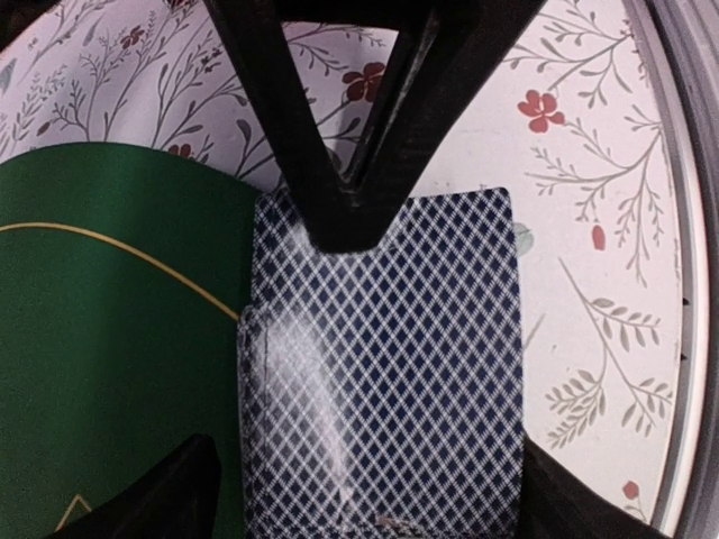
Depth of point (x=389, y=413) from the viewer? 7.6cm
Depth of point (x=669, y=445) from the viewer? 9.2cm
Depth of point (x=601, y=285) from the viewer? 10.5cm
